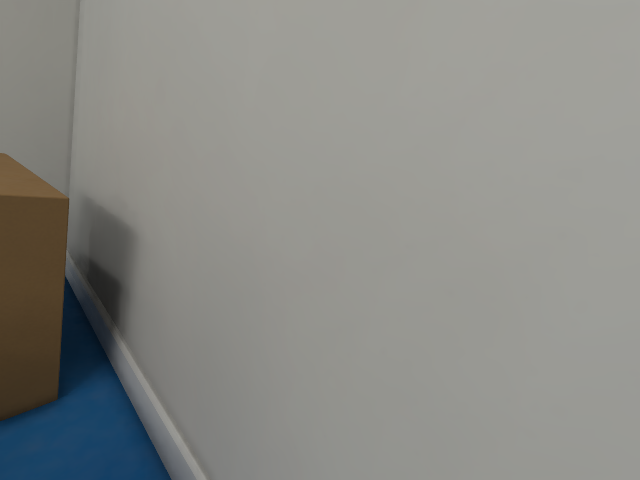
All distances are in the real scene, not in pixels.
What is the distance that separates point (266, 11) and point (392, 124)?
0.286m

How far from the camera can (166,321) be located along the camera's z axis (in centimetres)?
65.2

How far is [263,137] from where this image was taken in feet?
1.417

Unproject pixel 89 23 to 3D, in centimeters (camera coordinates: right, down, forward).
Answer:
(-79.5, -74.6, 102.5)

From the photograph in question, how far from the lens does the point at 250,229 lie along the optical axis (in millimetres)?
454

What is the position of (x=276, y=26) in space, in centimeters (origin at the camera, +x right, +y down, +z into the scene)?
(-6.0, -29.5, 41.1)

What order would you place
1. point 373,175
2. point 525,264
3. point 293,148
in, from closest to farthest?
point 525,264 → point 373,175 → point 293,148

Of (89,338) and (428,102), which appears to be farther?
(89,338)

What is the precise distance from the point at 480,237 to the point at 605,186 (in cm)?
8.3

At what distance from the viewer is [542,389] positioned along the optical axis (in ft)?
0.737

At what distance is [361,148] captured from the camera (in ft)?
1.067

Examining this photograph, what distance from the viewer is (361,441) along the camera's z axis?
329 mm

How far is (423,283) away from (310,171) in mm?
192

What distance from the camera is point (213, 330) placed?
52.7 centimetres

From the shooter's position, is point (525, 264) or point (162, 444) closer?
point (525, 264)

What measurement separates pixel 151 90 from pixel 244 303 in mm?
569

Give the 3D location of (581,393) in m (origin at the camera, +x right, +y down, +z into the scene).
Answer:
(0.185, 0.109, 0.210)

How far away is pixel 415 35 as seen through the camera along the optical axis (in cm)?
28.5

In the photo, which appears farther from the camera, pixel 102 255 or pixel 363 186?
pixel 102 255

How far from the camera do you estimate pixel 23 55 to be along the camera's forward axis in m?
1.046

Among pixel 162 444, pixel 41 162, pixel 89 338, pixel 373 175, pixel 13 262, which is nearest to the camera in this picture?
pixel 373 175

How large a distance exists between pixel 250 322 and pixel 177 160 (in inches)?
14.80

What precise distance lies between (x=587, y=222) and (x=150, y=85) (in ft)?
2.738
